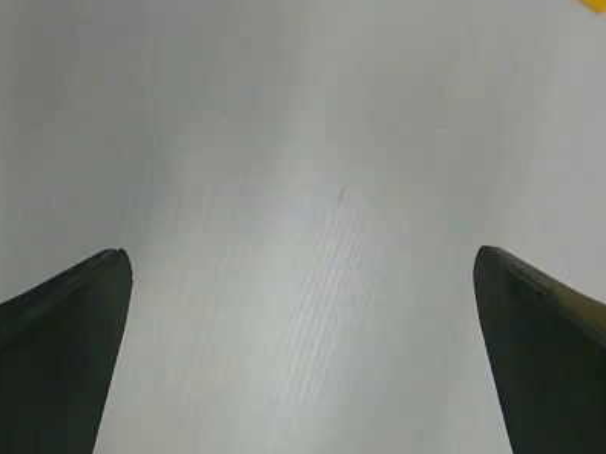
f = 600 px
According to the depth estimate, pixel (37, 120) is 29.6 centimetres from the camera.
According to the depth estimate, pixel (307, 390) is 37.4 centimetres from the camera.
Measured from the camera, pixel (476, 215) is 39.0 centimetres away.
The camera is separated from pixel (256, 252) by 34.6 centimetres.
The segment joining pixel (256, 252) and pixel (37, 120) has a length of 13.7 centimetres.
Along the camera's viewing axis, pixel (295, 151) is 34.3 centimetres out.
